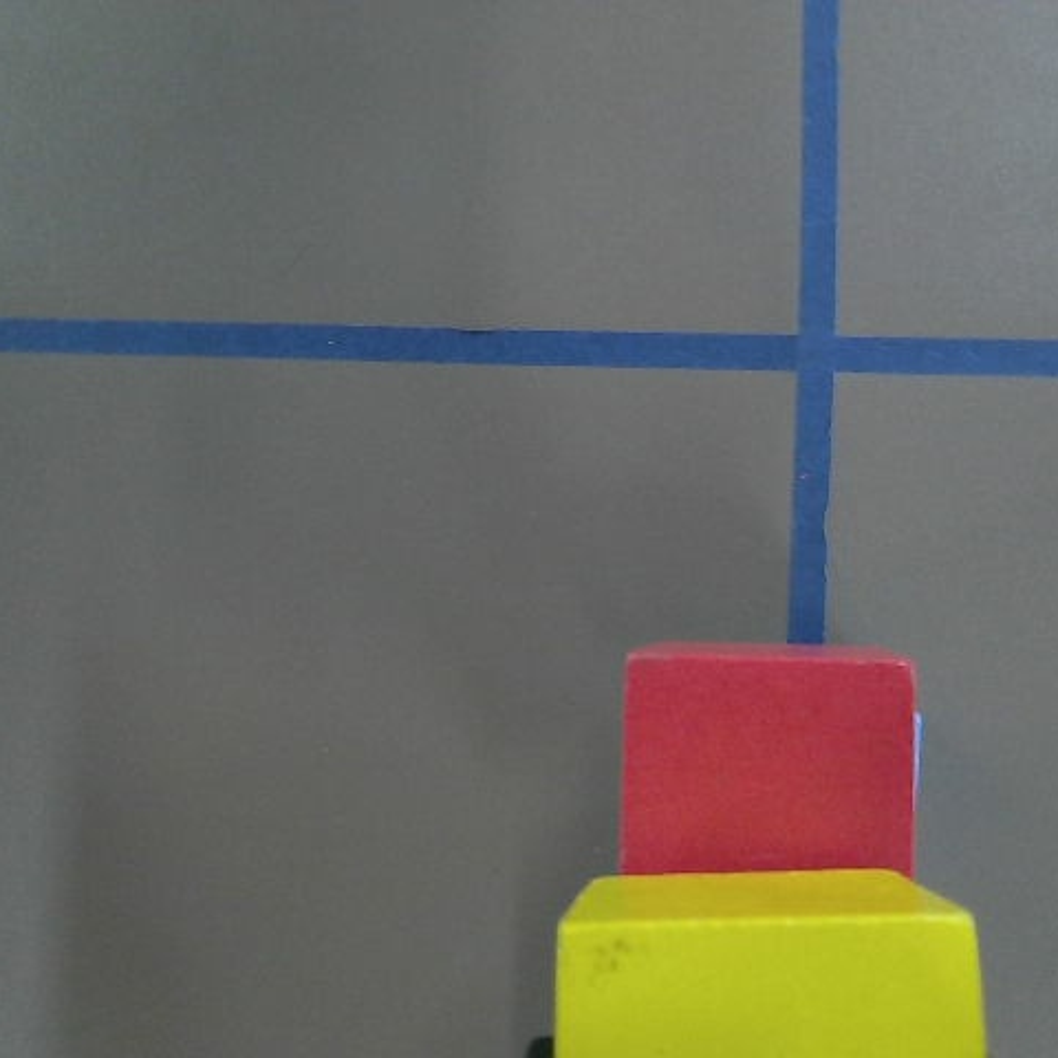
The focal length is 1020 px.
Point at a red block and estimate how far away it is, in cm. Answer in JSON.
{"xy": [763, 757], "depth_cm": 17.7}
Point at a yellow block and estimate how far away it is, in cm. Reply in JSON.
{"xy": [768, 968], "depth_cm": 13.4}
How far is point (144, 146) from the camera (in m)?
0.30
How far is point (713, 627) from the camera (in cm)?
27.7
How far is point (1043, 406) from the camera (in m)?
0.27
